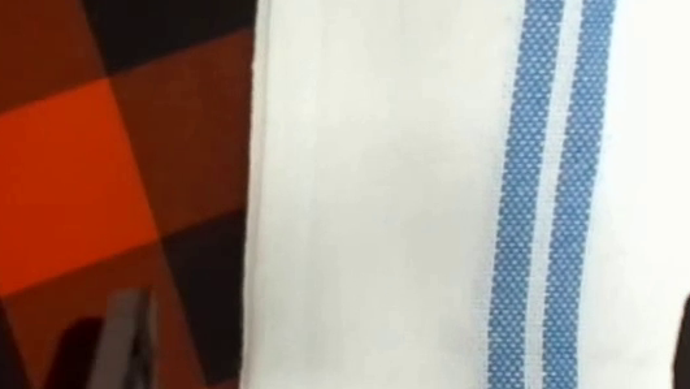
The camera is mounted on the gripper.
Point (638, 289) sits 263 millimeters from the camera.
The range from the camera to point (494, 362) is 253 millimeters.
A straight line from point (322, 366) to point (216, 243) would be 42 millimeters long.
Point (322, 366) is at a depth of 242 millimeters.
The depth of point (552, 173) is 252 millimeters.
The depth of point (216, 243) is 233 millimeters.
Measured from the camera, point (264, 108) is 231 millimeters away.
